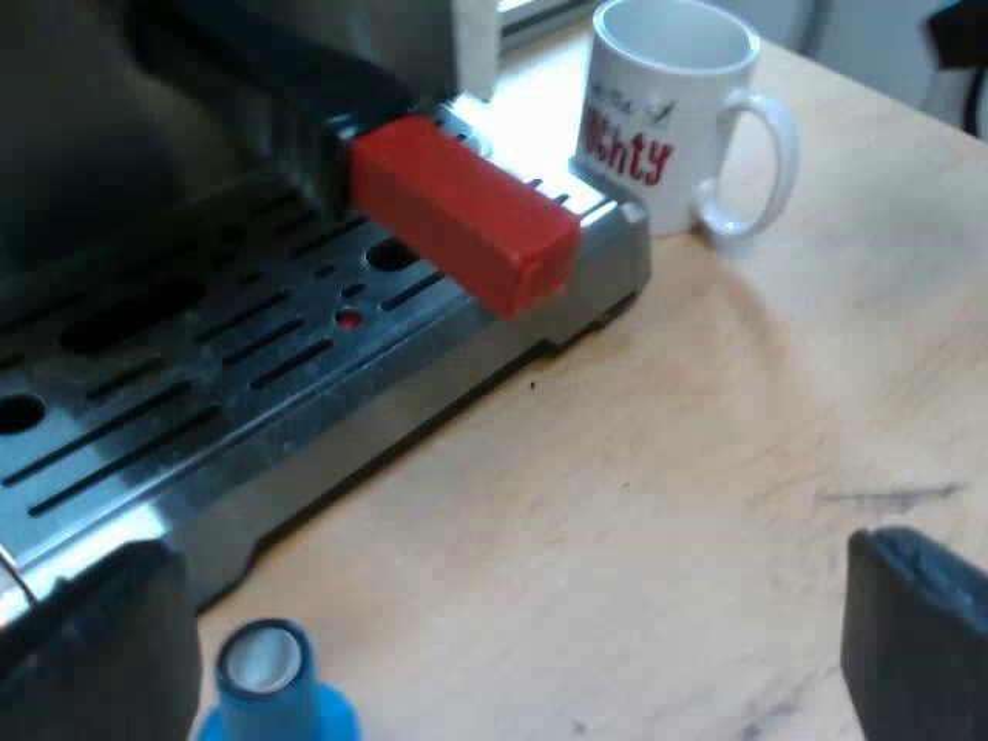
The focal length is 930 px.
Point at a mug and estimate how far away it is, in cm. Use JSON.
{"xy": [672, 108], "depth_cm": 44.5}
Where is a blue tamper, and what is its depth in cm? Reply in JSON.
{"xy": [275, 687], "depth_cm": 23.7}
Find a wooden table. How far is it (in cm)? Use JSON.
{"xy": [695, 463], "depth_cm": 39.6}
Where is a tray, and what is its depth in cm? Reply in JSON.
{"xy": [232, 371], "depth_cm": 32.8}
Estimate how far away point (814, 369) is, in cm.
44.4
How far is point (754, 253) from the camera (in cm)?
50.3
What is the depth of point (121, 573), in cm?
10.4
